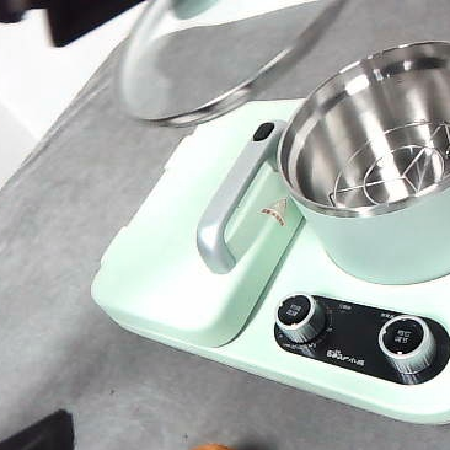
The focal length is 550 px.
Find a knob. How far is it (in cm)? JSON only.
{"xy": [406, 338], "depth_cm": 35.6}
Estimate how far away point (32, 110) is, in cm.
148.5
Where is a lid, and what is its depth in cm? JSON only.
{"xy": [198, 55], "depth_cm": 85.1}
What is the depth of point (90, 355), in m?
0.590
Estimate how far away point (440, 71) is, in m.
0.379
